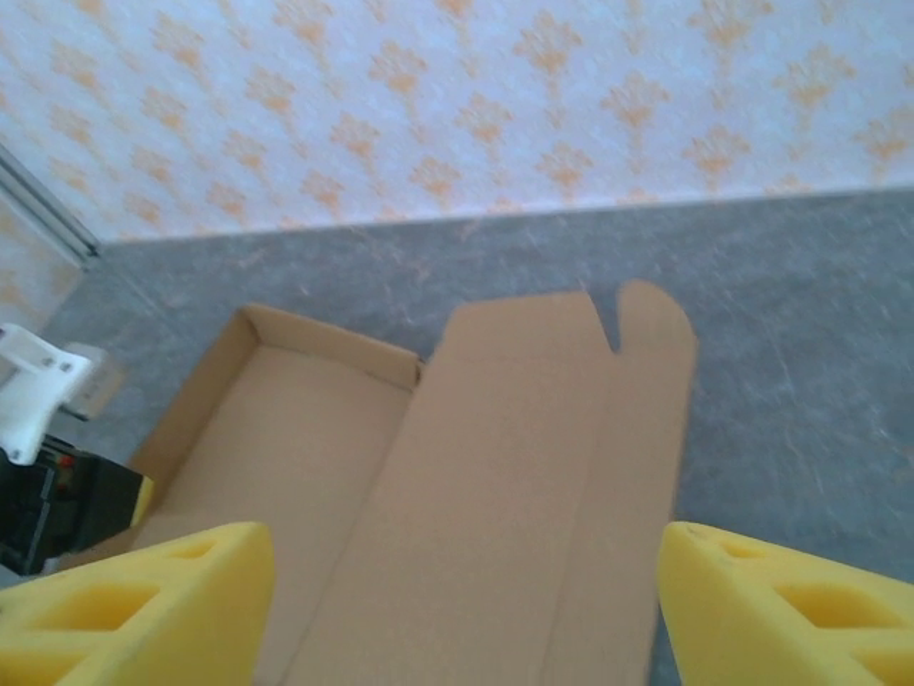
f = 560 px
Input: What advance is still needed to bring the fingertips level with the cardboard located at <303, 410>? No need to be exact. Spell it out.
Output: thirty-three centimetres
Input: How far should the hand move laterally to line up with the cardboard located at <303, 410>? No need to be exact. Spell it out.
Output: thirteen centimetres left
